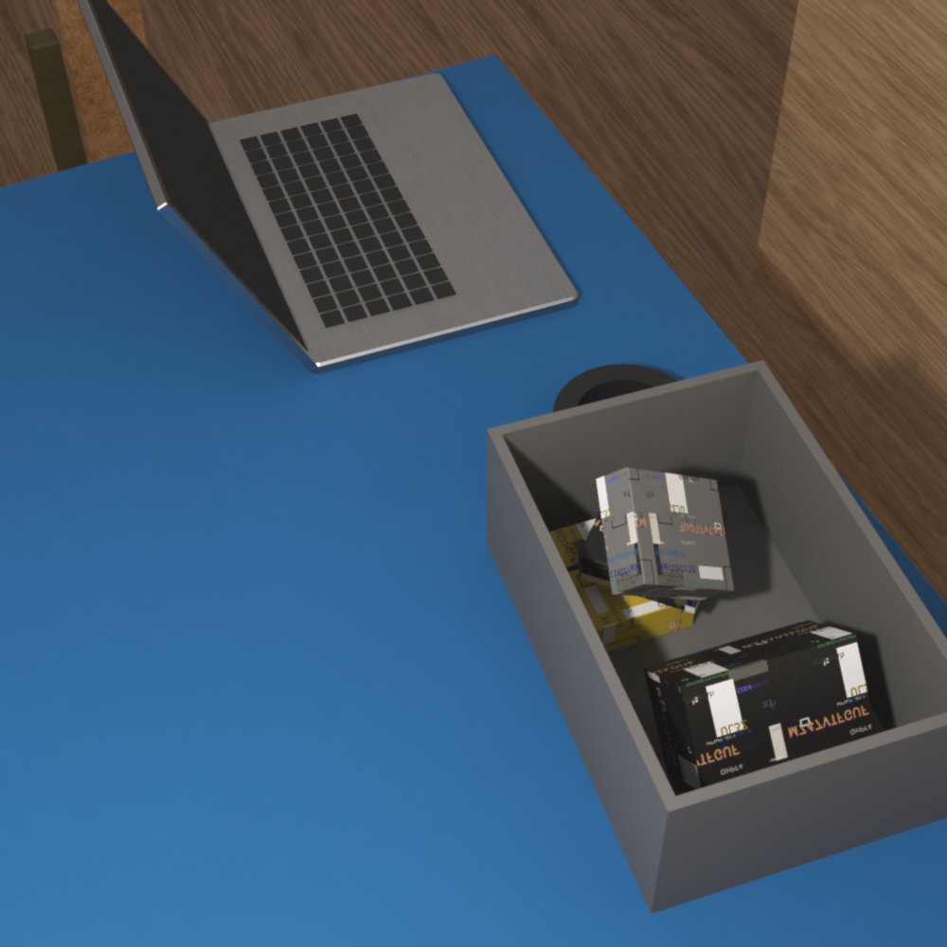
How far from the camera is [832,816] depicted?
0.94 m

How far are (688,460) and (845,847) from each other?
0.970ft

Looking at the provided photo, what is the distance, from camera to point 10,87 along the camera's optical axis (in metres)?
2.97

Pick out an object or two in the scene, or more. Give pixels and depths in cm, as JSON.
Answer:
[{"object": "laptop", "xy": [339, 209], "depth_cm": 137.3}]

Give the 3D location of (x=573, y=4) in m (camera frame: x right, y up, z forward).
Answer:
(0.197, 0.923, 3.145)

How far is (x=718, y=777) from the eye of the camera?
949 millimetres

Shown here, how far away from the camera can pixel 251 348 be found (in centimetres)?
127.7

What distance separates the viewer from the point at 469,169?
4.625 feet

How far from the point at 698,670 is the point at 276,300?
1.567 feet

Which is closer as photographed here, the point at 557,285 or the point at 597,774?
the point at 597,774

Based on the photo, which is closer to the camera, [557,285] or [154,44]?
[557,285]

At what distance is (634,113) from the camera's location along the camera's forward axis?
290.6 centimetres

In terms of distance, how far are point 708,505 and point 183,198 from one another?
0.44 metres

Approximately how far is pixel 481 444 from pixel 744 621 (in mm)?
246

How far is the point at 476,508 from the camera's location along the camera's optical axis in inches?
45.84

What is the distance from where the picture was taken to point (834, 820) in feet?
3.09

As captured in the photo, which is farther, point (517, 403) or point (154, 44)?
point (154, 44)

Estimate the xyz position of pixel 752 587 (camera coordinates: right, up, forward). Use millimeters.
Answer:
(194, -79, 1111)
